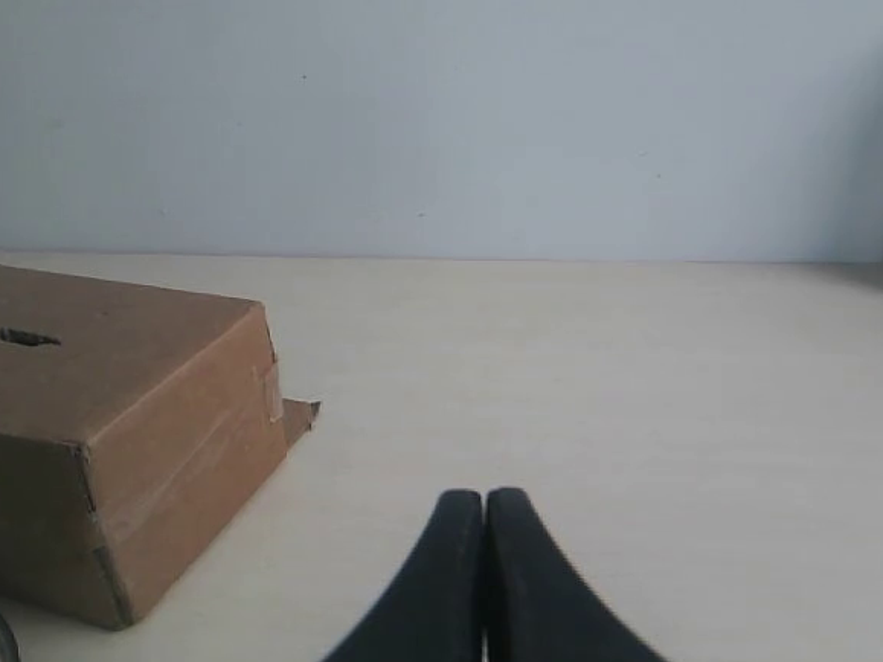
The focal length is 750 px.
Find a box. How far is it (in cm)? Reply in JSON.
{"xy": [133, 443], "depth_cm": 31.6}
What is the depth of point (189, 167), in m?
0.662
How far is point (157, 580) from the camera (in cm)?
34.7
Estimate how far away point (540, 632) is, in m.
0.077
